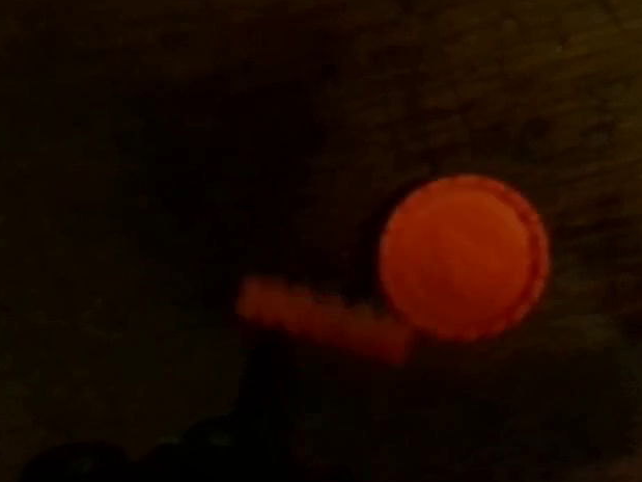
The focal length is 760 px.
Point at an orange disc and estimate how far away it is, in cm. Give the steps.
Pixel: (463, 253)
Edge pixels: (380, 257), (549, 257)
Apparent size = 549 − 380 = 169 px
True size ≈ 3.3 cm
Depth = focal length × true size ÷ apparent size = 760 × 3.3 ÷ 169 = 14.8 cm
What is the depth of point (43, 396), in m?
0.154
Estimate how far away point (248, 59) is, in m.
0.127
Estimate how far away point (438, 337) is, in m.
0.151
